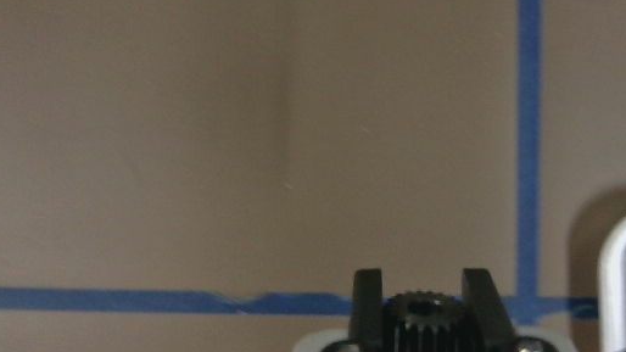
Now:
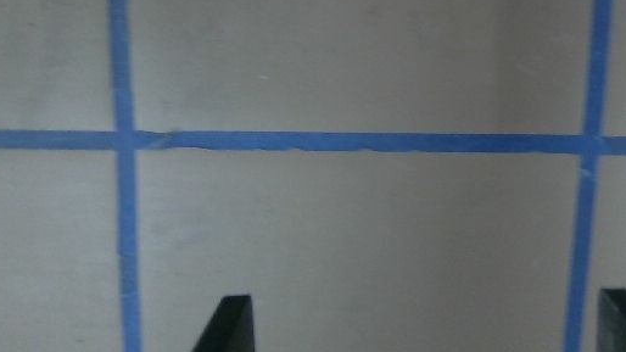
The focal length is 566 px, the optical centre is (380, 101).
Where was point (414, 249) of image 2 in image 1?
out of view
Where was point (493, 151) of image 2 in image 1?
out of view
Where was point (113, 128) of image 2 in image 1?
out of view
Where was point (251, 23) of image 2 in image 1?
out of view
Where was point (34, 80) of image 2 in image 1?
out of view
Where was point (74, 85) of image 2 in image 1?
out of view
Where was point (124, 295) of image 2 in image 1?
out of view
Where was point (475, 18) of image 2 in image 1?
out of view
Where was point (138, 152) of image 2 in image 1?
out of view
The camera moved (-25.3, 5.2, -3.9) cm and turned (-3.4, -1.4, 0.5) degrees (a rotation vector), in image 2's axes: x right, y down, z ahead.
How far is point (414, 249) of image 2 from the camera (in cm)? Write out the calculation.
Same point in image 1: out of view, so can't triangulate
Depth by eye ≈ 30.1 cm
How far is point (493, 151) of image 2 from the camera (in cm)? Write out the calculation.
Same point in image 1: out of view, so can't triangulate
Depth by eye ≈ 29.3 cm
